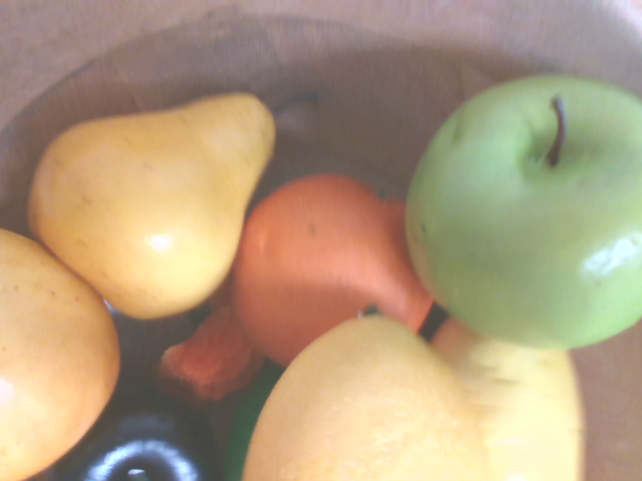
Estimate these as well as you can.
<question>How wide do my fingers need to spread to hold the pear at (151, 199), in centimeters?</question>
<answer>That'd be about 7.1 centimeters.</answer>
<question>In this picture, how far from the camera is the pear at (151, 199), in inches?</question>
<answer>Somewhere near 7.5 inches.</answer>
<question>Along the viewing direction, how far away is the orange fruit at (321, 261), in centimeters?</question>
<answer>I'd say 20.3 centimeters.</answer>
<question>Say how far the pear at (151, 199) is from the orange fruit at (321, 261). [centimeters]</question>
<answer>It's about 5.8 centimeters.</answer>
